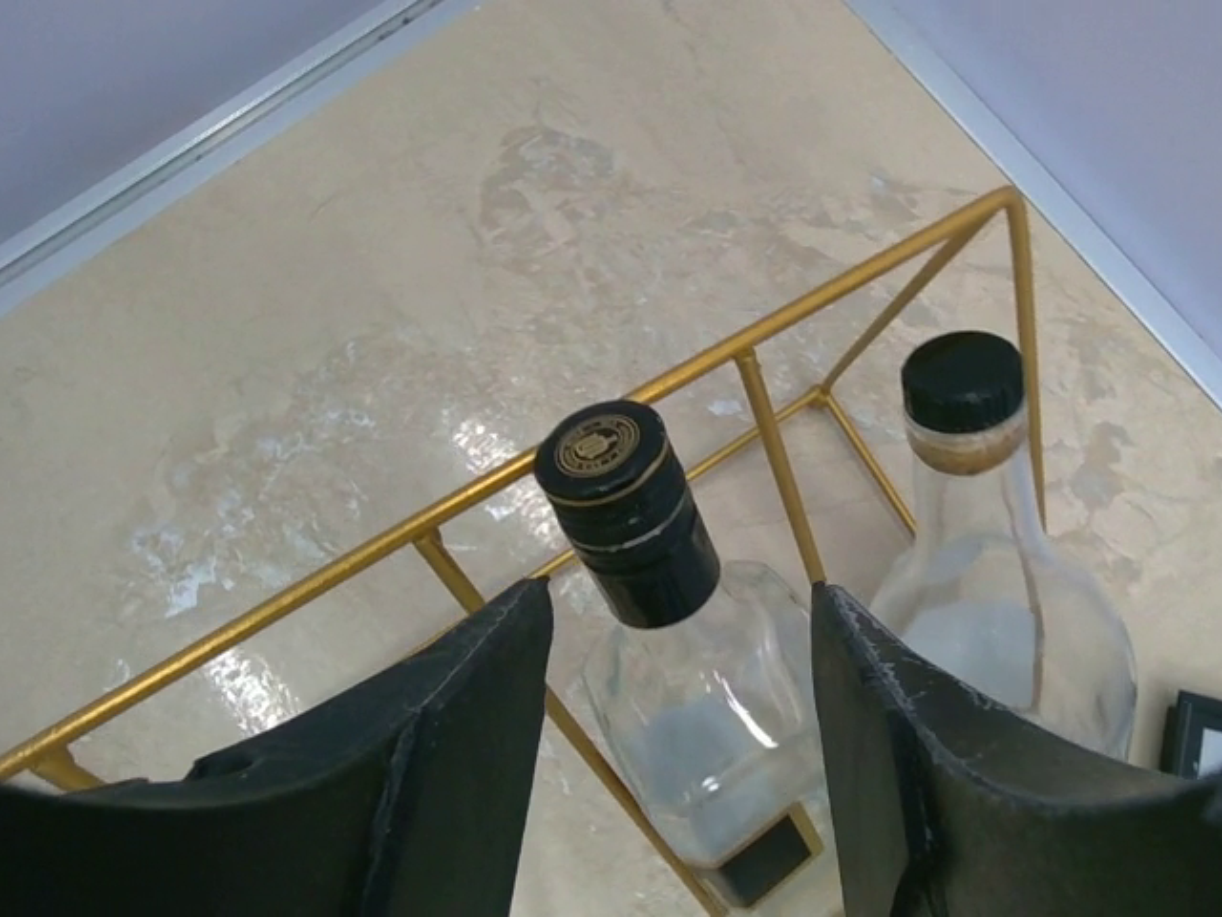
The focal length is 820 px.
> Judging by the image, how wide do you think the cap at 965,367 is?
1 inch
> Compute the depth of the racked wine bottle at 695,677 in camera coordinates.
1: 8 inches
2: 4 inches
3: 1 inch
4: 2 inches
1
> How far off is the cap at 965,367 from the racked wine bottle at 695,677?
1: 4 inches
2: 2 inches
1
